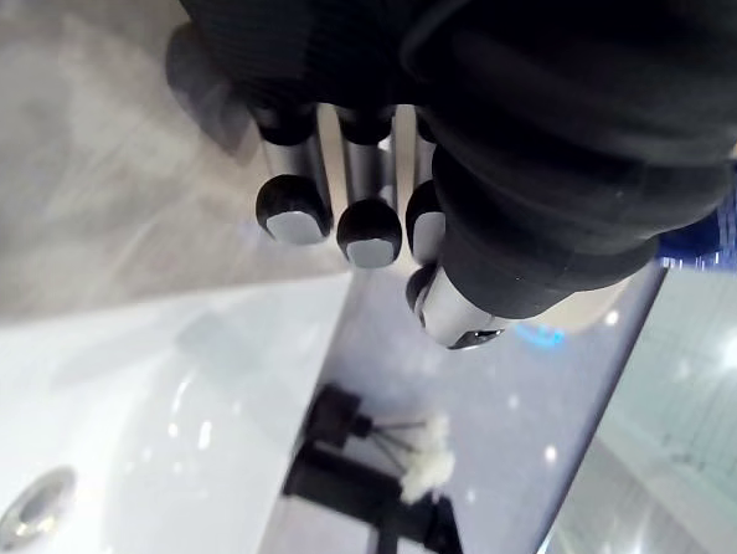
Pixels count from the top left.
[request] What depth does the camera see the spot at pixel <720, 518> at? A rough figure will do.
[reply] 37 cm
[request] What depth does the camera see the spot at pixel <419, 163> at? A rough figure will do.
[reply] 10 cm
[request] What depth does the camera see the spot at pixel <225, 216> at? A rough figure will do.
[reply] 20 cm
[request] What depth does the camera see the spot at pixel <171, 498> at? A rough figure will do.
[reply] 29 cm
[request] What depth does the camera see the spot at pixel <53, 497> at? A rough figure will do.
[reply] 23 cm
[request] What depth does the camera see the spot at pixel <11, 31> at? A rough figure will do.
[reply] 11 cm
